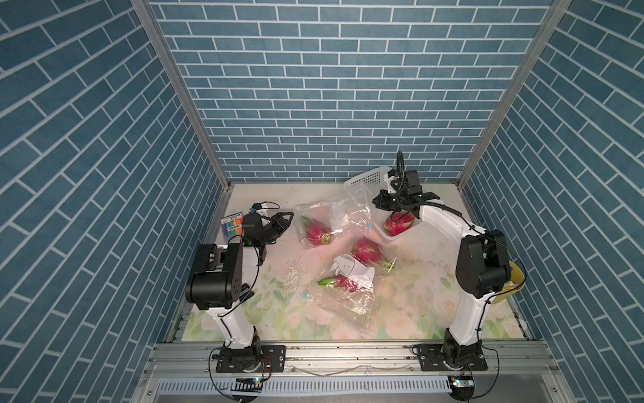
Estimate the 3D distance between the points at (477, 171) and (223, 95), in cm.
113.8
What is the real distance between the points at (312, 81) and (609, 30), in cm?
80.3
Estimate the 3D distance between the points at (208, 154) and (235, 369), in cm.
84.6
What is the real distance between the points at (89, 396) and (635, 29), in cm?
147.6
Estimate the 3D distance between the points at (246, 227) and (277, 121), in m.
0.484
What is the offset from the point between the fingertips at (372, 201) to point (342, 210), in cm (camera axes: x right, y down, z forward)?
-11.2, 3.4, 7.3
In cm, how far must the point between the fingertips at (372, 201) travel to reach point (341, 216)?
14.5
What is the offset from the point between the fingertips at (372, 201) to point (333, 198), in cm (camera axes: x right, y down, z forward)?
-15.1, -1.5, 6.1
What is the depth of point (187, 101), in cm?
91.3
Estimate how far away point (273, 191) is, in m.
1.217
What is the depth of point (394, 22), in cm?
75.0
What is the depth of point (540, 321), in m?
0.800
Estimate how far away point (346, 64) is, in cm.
83.8
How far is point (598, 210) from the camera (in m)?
0.622
